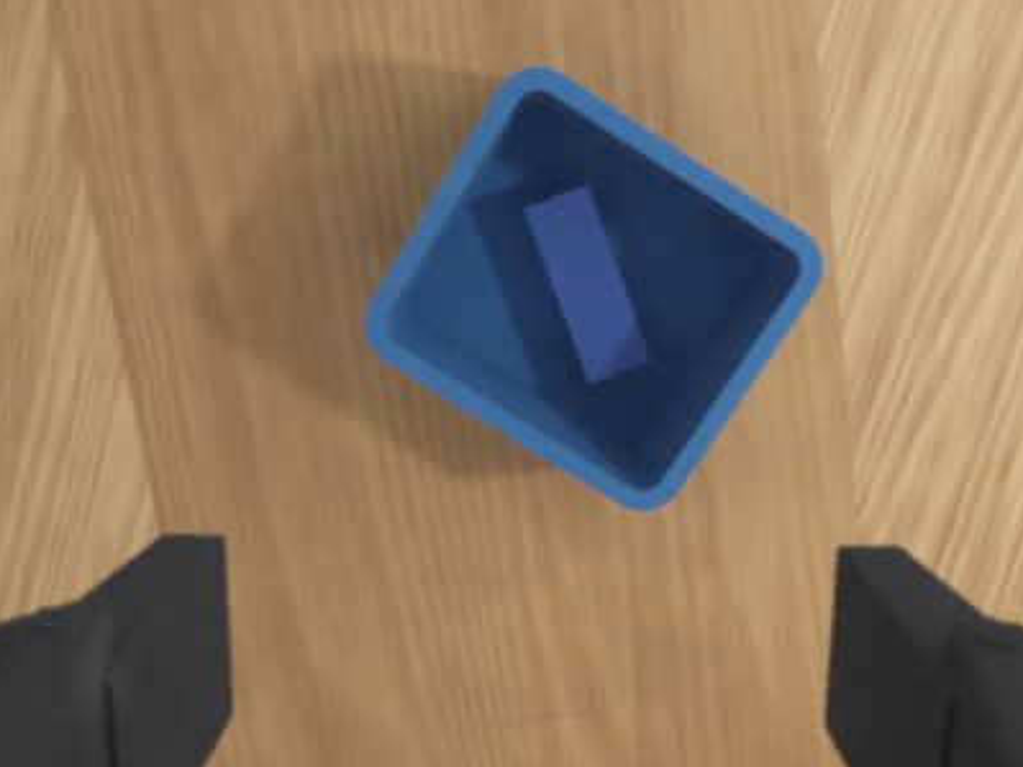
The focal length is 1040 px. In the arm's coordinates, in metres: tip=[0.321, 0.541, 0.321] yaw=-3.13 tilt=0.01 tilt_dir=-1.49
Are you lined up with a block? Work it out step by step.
Block: pixel (588, 283)
Going straight down, the gripper lands at: (534, 296)
Error right in the image ≈ 0.020 m
Error up in the image ≈ 0.008 m
Image right, in the arm's axes = (cos(yaw), sin(yaw)) = (cos(-3.13), sin(-3.13)) = (-1.000, -0.012)
Image up, in the arm's axes = (-sin(yaw), cos(yaw)) = (0.012, -1.000)
Move = error right × image right + error up × image up = 0.020 × (-1.000, -0.012) + 0.008 × (0.012, -1.000) = (-0.020, -0.008) m
Target = tip + move = (0.321, 0.541) + (-0.020, -0.008) = (0.301, 0.533) m
Distance to move = √((-0.020)² + (-0.008)²) = 0.022 m
Lined up (within 0.02 m)? 0.022 ≥ 0.02, so no
